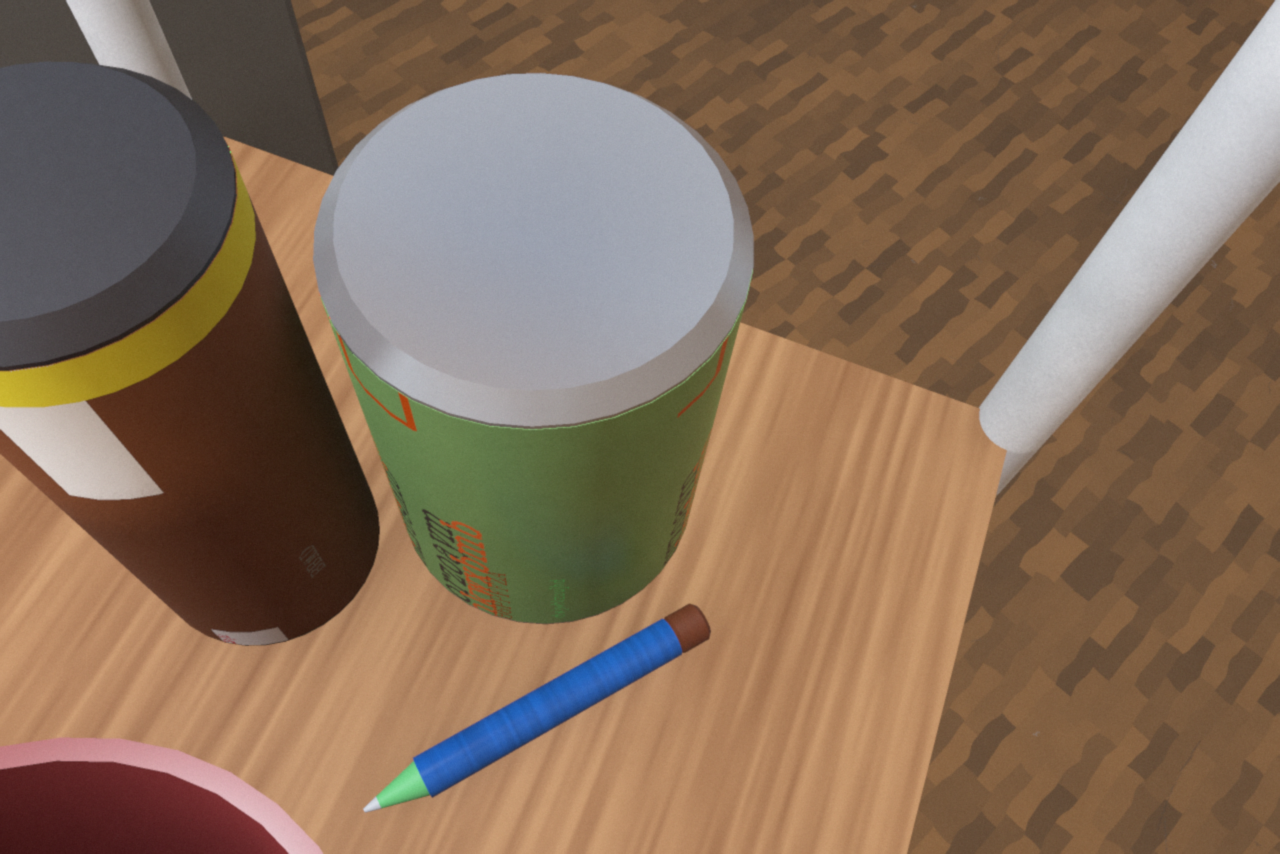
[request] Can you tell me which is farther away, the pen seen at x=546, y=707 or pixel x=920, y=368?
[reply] pixel x=920, y=368
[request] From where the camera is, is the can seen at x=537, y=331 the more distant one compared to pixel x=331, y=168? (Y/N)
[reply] N
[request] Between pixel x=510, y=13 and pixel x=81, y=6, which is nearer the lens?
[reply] pixel x=81, y=6
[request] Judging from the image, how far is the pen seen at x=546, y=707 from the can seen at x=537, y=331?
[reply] 10.6 cm
